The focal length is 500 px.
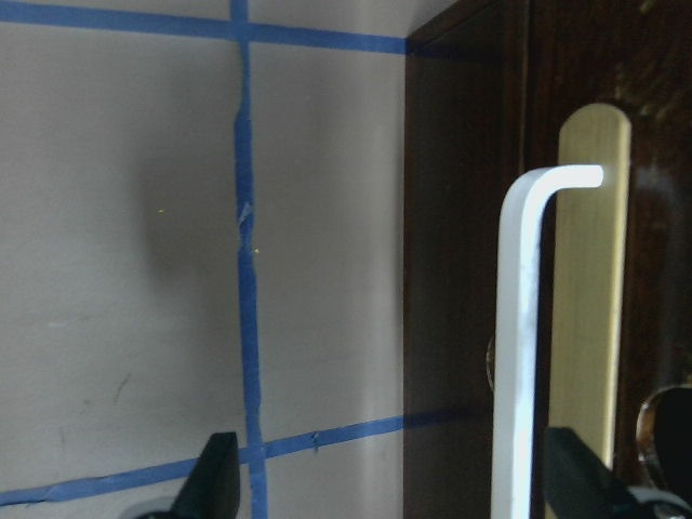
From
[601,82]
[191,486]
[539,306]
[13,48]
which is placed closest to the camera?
[191,486]

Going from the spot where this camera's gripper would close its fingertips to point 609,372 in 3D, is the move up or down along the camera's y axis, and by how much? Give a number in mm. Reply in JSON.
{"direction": "up", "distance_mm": 20}

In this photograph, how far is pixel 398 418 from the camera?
335mm

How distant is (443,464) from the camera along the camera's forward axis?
288 millimetres

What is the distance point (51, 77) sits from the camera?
249 mm

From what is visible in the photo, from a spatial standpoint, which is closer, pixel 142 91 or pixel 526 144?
pixel 526 144

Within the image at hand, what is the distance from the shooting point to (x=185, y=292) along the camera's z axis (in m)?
0.281

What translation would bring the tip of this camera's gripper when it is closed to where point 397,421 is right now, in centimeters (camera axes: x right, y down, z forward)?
(2.0, 4.9, 17.4)

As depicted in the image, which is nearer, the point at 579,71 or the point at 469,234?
the point at 579,71

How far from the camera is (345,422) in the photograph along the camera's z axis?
32.2 centimetres

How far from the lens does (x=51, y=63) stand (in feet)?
0.815

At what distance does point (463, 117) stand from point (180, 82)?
0.497 ft

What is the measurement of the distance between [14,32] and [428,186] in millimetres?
225

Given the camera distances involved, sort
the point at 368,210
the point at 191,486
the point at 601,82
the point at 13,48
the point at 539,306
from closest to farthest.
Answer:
the point at 191,486, the point at 601,82, the point at 539,306, the point at 13,48, the point at 368,210

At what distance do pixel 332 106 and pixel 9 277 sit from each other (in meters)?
0.196

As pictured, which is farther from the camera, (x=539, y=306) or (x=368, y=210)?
(x=368, y=210)

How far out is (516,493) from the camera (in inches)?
6.79

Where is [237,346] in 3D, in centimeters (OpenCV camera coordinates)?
(-6.5, 5.0, 29.3)

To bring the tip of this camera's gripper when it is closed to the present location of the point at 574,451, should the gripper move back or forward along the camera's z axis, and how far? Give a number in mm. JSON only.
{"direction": "back", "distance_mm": 32}

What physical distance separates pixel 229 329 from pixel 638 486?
21.0cm

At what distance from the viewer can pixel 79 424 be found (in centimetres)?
26.8

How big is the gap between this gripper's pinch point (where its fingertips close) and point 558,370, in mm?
74

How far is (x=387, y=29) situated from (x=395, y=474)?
287mm

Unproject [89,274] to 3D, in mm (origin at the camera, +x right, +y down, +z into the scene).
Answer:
(-136, 7, 263)

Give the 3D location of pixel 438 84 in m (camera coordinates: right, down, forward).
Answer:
(0.050, -0.098, 0.278)

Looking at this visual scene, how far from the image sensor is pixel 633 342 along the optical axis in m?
0.164

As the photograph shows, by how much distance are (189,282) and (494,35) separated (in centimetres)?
20.1
